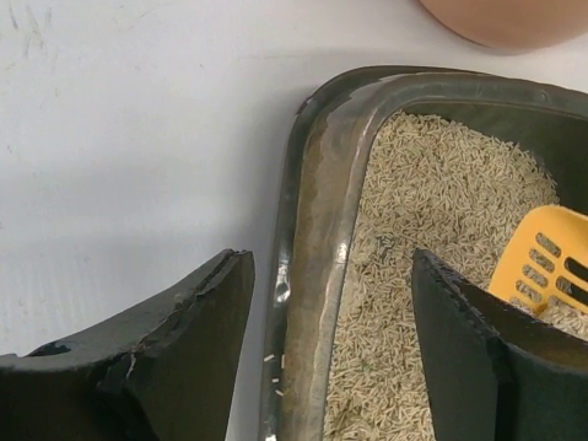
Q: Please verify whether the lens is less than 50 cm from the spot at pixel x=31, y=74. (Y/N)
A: Y
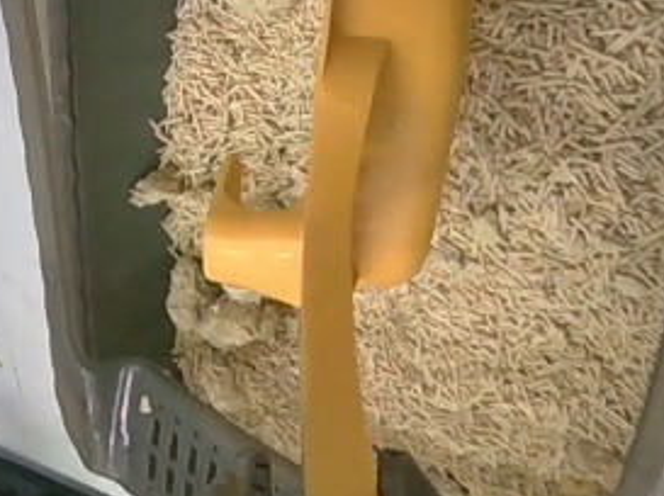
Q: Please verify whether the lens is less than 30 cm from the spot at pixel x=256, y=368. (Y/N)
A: N
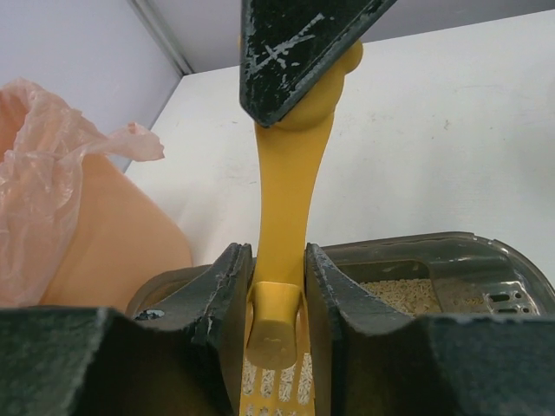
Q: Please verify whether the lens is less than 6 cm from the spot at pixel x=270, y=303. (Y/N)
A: N
